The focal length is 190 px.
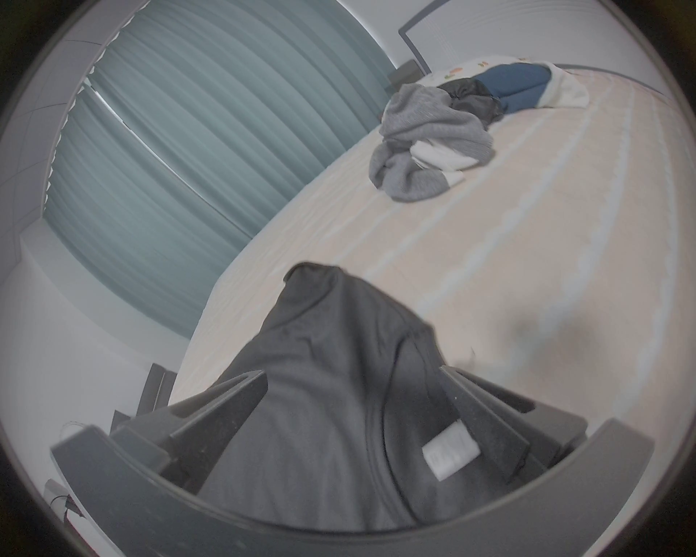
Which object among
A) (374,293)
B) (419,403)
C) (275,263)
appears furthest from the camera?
(275,263)

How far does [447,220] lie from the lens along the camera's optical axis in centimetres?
18.6

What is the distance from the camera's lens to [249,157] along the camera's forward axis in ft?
3.47

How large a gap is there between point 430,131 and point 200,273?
1.89 meters

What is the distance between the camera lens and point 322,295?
8.86 inches

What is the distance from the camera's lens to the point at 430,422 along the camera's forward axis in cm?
9.1

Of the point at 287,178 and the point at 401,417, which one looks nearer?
the point at 401,417

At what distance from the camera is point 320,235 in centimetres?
37.3

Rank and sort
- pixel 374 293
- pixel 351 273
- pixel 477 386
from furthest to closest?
pixel 351 273 → pixel 374 293 → pixel 477 386

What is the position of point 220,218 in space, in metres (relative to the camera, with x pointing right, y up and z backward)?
(-0.968, 0.453, -1.228)

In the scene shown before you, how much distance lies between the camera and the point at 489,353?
9.9cm

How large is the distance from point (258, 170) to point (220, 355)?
124.8cm

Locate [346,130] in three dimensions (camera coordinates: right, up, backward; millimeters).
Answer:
(-9, 1051, -1117)

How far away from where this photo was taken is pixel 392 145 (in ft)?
0.94

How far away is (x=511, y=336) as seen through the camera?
94mm

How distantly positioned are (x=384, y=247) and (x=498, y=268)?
13.1cm

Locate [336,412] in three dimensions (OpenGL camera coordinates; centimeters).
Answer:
(-0.9, -10.9, -13.2)

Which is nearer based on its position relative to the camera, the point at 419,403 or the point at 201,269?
the point at 419,403

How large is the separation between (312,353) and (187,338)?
8.698 ft

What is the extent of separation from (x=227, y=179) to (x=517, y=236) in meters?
1.54

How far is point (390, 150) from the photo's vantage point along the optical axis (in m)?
0.29

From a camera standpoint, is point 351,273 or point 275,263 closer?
point 351,273

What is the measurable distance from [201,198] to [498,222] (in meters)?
1.65
